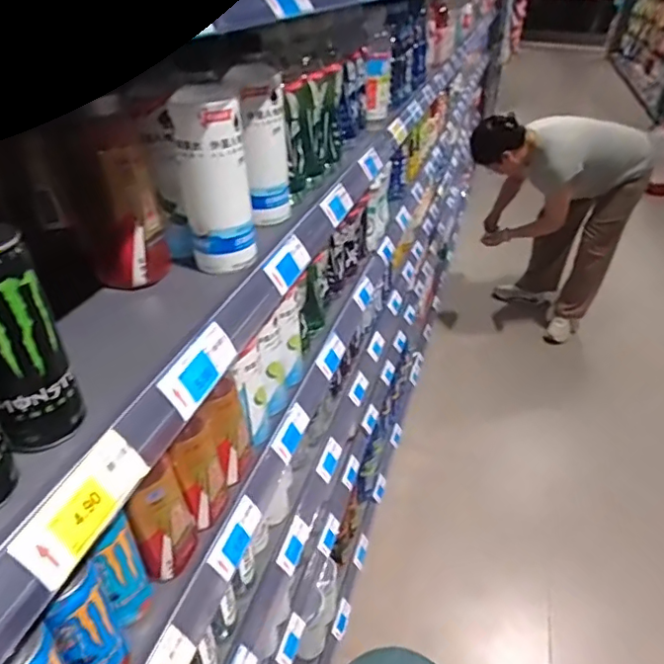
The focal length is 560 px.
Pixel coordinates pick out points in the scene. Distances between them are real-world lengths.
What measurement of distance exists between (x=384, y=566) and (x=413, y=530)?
0.419 ft

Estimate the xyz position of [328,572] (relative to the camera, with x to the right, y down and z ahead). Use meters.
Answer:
(-0.008, 0.569, 1.313)

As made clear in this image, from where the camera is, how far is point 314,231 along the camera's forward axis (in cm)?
74.7

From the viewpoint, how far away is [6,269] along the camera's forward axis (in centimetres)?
32.0

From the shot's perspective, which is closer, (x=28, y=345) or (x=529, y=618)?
(x=28, y=345)

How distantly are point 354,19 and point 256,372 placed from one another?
0.666 meters

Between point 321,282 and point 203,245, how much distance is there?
0.422m

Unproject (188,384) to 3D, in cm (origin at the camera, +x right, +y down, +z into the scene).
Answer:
(-12.2, 4.5, 47.3)

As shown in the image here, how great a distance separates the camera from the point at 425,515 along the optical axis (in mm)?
1598

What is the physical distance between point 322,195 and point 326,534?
82.6cm

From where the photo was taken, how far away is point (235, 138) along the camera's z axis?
541 millimetres

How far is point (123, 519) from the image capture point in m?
0.511

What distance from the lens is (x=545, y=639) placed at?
147.0cm

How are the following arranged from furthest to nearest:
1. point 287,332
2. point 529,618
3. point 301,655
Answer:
point 529,618, point 301,655, point 287,332

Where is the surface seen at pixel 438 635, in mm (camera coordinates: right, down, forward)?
(278, 794, 1452)

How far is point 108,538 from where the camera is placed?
1.626 ft

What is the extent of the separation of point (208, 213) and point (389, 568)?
1.278m

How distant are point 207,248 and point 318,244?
0.666 ft

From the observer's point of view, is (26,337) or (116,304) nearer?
(26,337)

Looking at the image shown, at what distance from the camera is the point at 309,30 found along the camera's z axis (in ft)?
2.434

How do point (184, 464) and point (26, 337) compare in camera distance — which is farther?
point (184, 464)

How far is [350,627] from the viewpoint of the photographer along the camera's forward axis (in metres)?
1.501

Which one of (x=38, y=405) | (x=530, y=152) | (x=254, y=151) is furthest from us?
(x=530, y=152)
